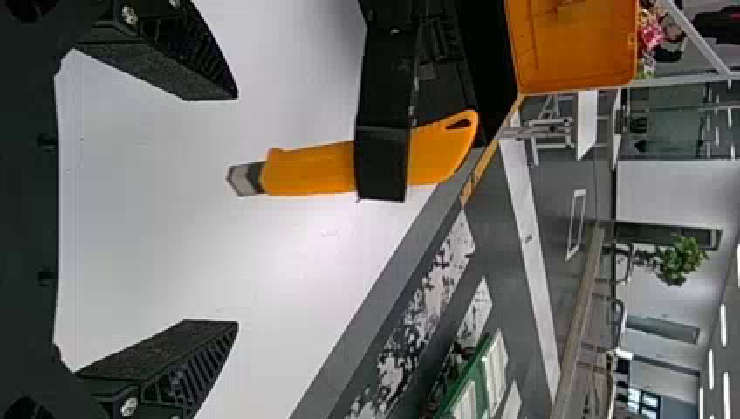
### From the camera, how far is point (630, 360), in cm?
1117.9cm.

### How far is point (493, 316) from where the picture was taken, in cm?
Its depth is about 333.9cm.

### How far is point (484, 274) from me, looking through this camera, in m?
The depth is 3.086m.

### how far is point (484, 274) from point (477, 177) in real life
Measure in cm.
82.2cm or so.

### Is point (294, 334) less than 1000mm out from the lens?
Yes

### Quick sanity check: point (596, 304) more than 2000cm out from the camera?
No

